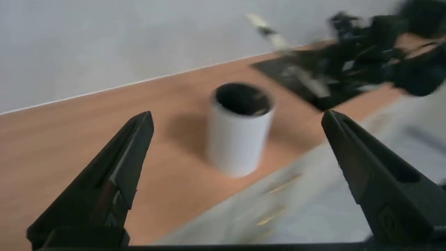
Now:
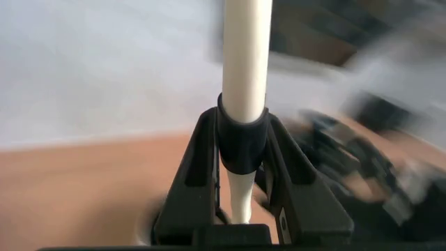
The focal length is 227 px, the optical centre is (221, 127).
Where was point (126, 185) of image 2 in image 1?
[188, 100]
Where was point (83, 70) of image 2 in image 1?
[132, 17]
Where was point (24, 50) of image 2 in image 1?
[90, 10]
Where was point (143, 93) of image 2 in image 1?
[179, 26]
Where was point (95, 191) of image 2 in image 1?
[168, 107]
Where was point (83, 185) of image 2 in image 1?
[159, 105]
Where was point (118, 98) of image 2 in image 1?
[161, 36]
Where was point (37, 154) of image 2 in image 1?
[120, 92]
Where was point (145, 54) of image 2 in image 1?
out of view
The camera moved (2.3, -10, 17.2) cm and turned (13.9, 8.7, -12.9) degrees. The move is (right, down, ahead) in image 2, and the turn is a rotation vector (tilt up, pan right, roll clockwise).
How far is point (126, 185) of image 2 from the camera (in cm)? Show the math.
Same point in image 1: (188, 100)
Lens distortion: small
Without the rotation = (188, 100) rotated by (-13.9, -8.7, 12.9) degrees = (153, 144)
Shift in y = 144 - 185 = -41 px
Pixels from centre = 144 - 127 = 17 px
Depth = (focal length · move down - pixels from centre · move ahead) / shift = (227 · (-10) - 17 · 17.2) / (-41) = (-2270 - 292.4) / (-41) = -2562.4 / (-41) = 62.5 cm
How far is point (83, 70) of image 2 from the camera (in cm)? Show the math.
Same point in image 1: (132, 17)
Lens distortion: small
Without the rotation = (132, 17) rotated by (-13.9, -8.7, 12.9) degrees = (121, 54)
Shift in x = 121 - 83 = 38 px
Pixels from centre = 121 - 221 = -100 px
Depth = (focal length · move right - pixels from centre · move ahead) / shift = (227 · 2.3 - (-100) · 17.2) / 38 = (522.1 - (-1720)) / 38 = 2242.1 / 38 = 59.0 cm
